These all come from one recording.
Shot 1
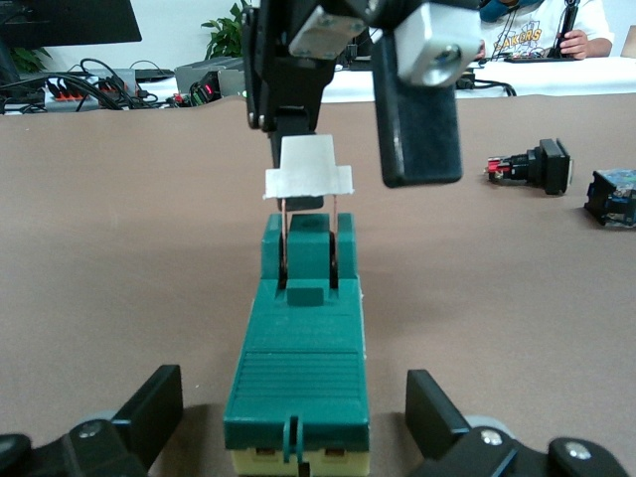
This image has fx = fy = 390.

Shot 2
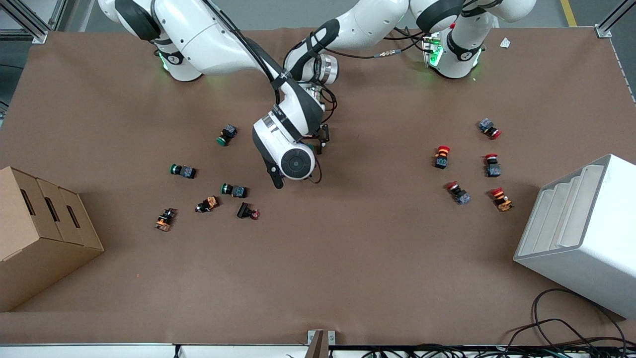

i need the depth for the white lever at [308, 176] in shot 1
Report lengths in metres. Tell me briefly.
Estimated at 0.176 m.

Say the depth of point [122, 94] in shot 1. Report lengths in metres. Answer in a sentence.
The depth is 0.726 m.

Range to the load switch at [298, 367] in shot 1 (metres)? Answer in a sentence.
I'd say 0.125 m.

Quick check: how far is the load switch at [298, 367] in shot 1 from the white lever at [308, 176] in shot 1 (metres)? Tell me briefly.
Close to 0.087 m.

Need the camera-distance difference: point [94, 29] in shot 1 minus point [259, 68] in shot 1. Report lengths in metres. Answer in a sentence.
It's 0.734 m farther away.

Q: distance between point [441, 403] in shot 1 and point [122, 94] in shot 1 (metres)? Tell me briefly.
Best guess: 0.805 m.

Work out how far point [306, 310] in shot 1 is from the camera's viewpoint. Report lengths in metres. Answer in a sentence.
It's 0.149 m away.

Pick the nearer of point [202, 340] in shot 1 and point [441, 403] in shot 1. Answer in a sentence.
Point [441, 403] in shot 1 is closest.

